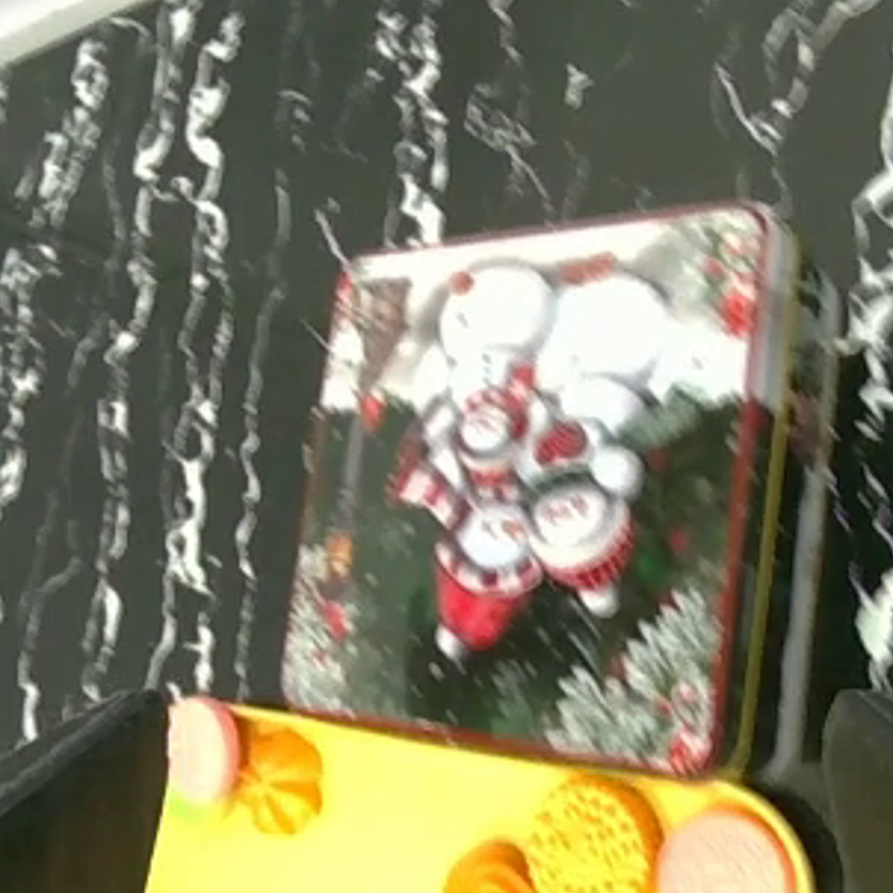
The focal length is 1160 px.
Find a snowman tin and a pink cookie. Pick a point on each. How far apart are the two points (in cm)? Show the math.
Snowman tin: at (563, 548), depth ≈ 35.0 cm
Pink cookie: at (725, 879), depth ≈ 36.0 cm
Difference in the image plane ≈ 11.5 cm
Depth difference = 36.0 − 35.0 = 1.0 cm
Straight-line distance = √(difference in the image plane² + depth difference²) = √(11.5² + 1.0²) = 11.5 cm
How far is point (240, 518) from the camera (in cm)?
52.2
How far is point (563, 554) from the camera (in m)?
0.35
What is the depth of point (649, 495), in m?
0.34
